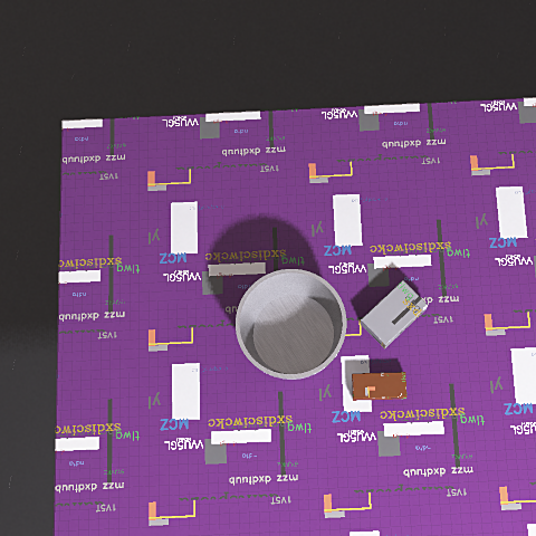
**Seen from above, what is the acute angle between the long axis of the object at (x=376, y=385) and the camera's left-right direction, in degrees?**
1 deg

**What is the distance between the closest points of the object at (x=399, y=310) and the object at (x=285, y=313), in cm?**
2.1 centimetres

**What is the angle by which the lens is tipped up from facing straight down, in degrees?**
15 deg

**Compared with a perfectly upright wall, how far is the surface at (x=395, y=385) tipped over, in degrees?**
90 deg

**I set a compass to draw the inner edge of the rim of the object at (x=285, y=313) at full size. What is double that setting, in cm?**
10.4 centimetres

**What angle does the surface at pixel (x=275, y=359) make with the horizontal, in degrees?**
0 deg

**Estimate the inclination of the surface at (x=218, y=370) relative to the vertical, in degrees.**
90 deg

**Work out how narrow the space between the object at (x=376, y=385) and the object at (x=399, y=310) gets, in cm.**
2.8 centimetres

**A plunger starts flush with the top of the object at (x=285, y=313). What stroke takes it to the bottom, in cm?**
6.4 centimetres

